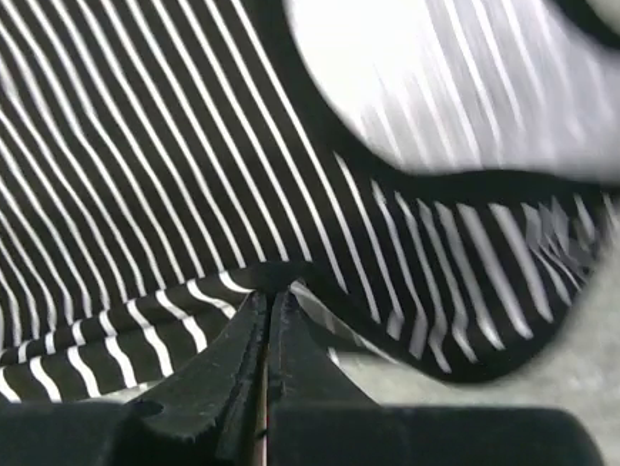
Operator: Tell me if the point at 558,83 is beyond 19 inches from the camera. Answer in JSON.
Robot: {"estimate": false}
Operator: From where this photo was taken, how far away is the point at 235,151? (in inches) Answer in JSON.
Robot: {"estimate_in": 9.0}
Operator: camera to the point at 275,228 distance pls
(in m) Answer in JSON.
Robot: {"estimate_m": 0.236}
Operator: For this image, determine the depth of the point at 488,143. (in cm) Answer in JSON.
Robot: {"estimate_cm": 21.7}
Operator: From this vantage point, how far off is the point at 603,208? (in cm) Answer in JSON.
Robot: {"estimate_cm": 22.1}
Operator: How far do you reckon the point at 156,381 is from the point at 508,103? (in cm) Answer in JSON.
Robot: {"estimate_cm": 19.3}
